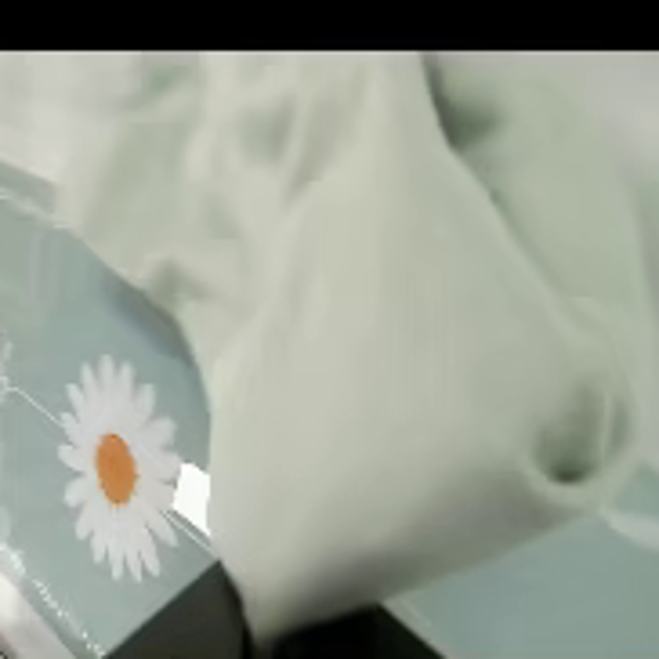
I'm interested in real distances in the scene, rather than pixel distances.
> How far apart, point to point, are the spot at pixel x=523, y=628 and the spot at pixel x=624, y=193?
15.1 cm
> Compute the norm of the vector from the spot at pixel x=114, y=515 to the spot at pixel x=624, y=570.
29.4 cm
> depth from camera for the spot at pixel x=624, y=570
26.9 cm
> depth of the spot at pixel x=581, y=215
27.5 cm
> So how much further back is the spot at pixel x=114, y=515 than the spot at pixel x=584, y=211, then?
18.9 cm
